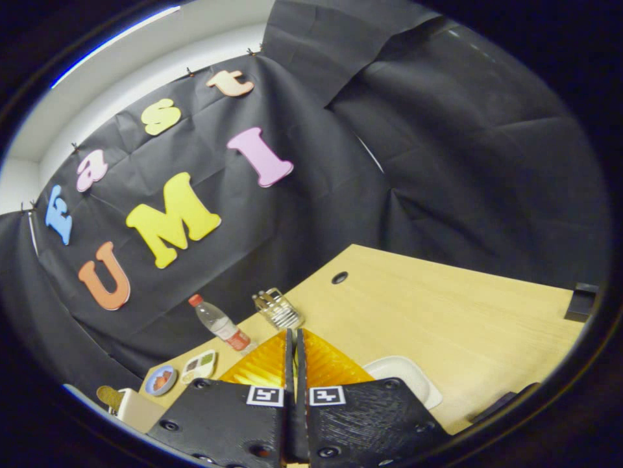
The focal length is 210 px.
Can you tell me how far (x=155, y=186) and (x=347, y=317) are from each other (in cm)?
89.3

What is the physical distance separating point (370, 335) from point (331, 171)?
0.756 meters

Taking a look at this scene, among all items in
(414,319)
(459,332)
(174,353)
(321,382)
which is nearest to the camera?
(321,382)

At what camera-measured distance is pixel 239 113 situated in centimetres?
76.0

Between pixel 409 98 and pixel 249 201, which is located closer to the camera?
pixel 409 98

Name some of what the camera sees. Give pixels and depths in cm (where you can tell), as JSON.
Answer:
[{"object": "toaster", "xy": [133, 405]}, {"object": "counter", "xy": [434, 312], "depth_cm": 29.6}]

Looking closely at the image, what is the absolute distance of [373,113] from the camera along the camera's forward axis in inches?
26.04

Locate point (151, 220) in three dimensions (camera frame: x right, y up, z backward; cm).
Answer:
(-66.0, 6.7, -67.6)

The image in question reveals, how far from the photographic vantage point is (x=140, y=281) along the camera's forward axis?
25.27 inches

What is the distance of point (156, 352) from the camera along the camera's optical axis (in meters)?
0.614

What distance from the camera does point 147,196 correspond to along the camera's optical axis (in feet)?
2.180

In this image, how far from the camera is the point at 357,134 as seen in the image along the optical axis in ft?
2.646

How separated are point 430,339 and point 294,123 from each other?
996 mm

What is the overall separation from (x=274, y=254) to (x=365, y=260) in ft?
1.243

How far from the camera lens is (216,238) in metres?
0.765

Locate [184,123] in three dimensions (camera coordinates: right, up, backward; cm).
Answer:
(-57.6, 59.1, -69.1)

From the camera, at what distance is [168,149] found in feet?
2.235

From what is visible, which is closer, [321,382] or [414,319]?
[321,382]
